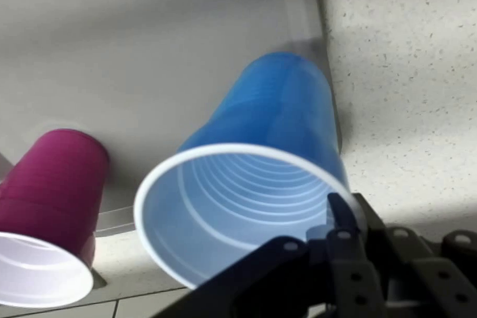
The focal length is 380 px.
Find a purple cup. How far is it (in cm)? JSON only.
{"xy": [19, 248], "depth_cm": 29.0}
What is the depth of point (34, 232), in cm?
22.9
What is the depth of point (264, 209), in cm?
21.9
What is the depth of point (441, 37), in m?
0.287
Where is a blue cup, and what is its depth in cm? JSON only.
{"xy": [235, 194], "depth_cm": 21.9}
